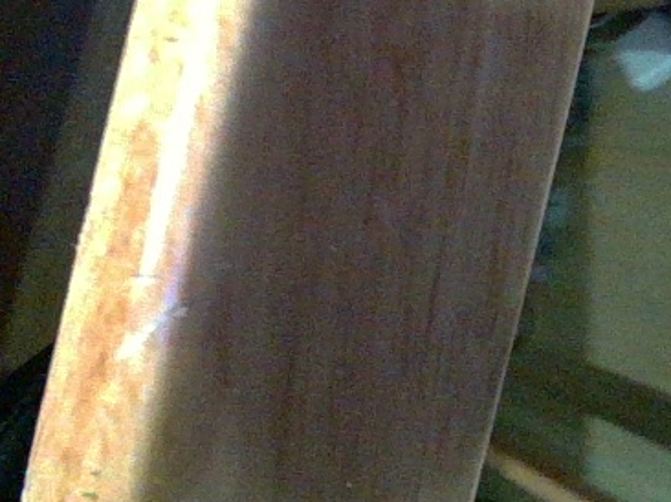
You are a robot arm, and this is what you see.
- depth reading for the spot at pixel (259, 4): 0.058 m
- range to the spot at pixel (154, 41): 0.063 m
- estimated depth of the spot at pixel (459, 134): 0.073 m
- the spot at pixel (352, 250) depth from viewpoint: 0.068 m
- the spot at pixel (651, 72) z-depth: 0.728 m
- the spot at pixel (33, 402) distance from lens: 0.080 m
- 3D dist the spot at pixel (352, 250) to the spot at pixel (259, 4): 0.023 m
